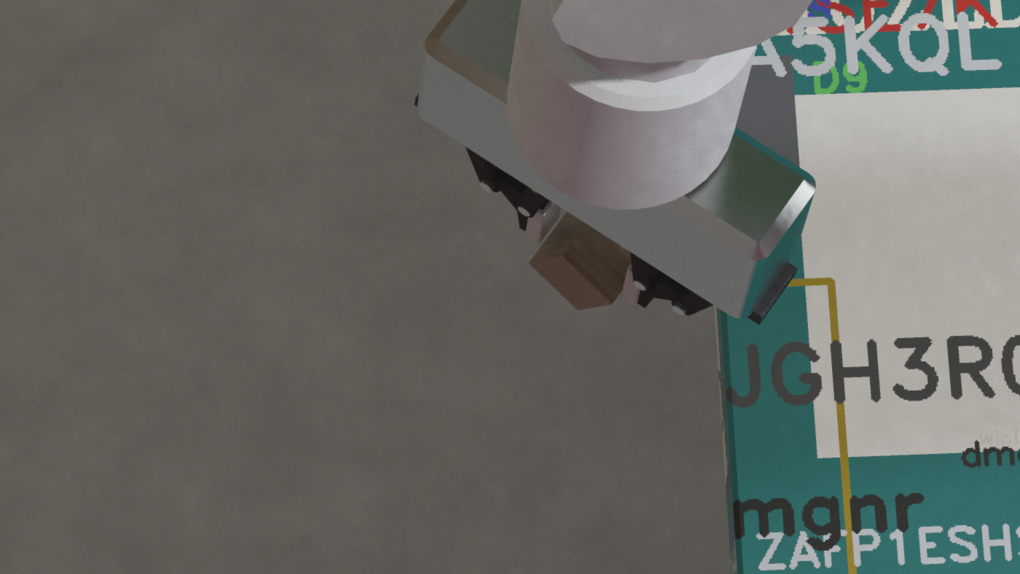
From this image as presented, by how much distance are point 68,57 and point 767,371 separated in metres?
1.02

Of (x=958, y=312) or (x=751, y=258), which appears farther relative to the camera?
(x=958, y=312)

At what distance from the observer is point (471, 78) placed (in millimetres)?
1388

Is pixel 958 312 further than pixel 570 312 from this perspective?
No

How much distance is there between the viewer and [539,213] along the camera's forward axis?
1.47m

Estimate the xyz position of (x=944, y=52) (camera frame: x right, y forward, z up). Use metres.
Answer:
(0.155, 1.610, 0.084)

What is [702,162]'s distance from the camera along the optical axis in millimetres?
1355

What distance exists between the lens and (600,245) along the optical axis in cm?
147.5

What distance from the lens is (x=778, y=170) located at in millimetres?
1378

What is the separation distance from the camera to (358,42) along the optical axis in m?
2.53

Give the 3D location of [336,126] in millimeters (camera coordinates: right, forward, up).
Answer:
(-97, 2509, 89)

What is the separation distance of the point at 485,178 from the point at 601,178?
0.408 feet

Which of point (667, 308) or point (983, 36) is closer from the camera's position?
point (983, 36)

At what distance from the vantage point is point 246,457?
2.44 m

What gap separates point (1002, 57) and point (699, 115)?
319 mm

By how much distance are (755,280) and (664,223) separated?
0.108 ft

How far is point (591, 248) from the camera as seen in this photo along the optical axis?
58.00 inches

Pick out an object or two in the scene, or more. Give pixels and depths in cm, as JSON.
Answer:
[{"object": "cube", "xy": [582, 264], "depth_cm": 147.1}]
